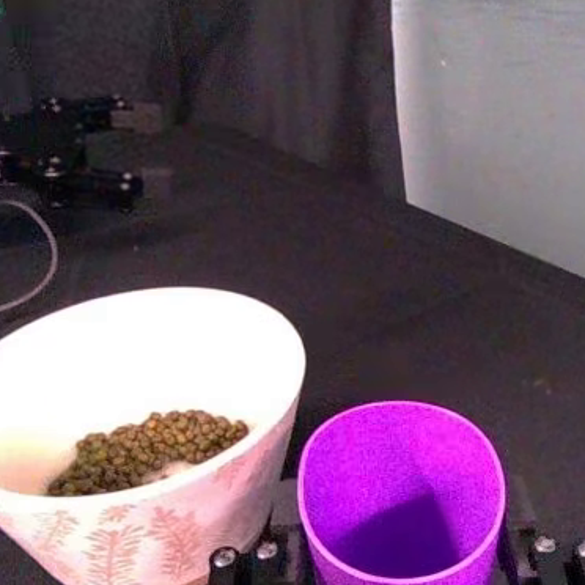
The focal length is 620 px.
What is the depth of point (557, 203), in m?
0.799
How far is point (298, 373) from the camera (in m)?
0.231
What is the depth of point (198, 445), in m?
0.282
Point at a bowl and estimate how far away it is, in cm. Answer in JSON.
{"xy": [123, 541], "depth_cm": 18.8}
